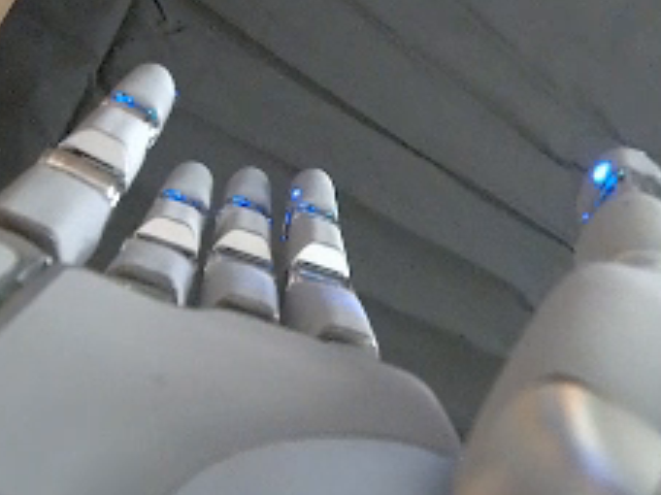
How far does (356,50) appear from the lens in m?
0.732

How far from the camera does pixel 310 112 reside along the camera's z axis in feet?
2.345

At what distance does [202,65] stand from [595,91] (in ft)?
1.757

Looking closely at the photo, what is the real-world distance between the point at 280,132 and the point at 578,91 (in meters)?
0.425

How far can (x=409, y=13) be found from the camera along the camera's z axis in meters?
0.753

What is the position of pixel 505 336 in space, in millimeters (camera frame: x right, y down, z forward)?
(224, 100, 832)

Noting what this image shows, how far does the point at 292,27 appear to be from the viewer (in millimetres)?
700

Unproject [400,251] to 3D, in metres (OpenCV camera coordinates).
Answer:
(0.085, 0.001, 0.771)

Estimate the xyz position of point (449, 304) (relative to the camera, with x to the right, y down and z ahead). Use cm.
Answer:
(14.8, 6.1, 80.0)

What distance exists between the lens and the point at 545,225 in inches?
33.23

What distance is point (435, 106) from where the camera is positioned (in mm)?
777

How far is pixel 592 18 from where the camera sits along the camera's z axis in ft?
2.742

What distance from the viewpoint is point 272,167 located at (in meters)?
0.703

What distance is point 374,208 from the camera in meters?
0.755
